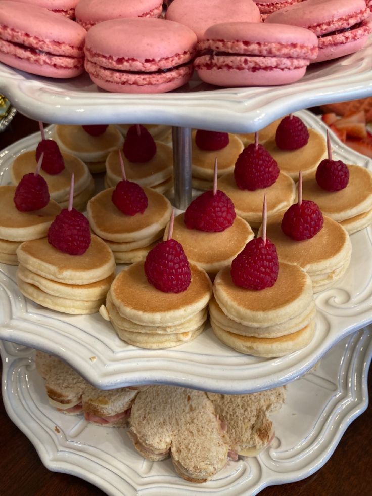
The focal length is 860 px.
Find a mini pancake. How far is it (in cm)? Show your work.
Location: (265, 330)
Endpoints: (211, 320), (309, 323)
Span in pixels = sqrt((309 - 211)^2 + (323 - 320)^2) = 98 px
Actual span ≈ 4.4 cm
Distance from the camera = focal length * actual span / span in pixels = 860 * 4.4 / 98 = 38.6 cm
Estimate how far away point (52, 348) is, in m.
0.40
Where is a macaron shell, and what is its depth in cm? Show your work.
Location: (140, 40)
Endpoints: (86, 39), (195, 40)
Span in pixels = sqrt((195 - 86)^2 + (40 - 39)^2) = 109 px
Actual span ≈ 4.3 cm
Distance from the camera = focal length * actual span / span in pixels = 860 * 4.3 / 109 = 33.9 cm
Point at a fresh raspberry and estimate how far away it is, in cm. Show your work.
Location: (168, 267)
Endpoints: (160, 241), (175, 292)
Span in pixels = sqrt((175 - 160)^2 + (292 - 241)^2) = 53 px
Actual span ≈ 2.4 cm
Distance from the camera = focal length * actual span / span in pixels = 860 * 2.4 / 53 = 38.9 cm
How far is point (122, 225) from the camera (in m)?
0.44
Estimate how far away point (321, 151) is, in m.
0.50
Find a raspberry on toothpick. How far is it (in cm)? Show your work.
Location: (257, 262)
Endpoints: (249, 288), (265, 194)
Span in pixels = sqrt((265 - 249)^2 + (288 - 194)^2) = 95 px
Actual span ≈ 4.3 cm
Distance from the camera = focal length * actual span / span in pixels = 860 * 4.3 / 95 = 38.9 cm
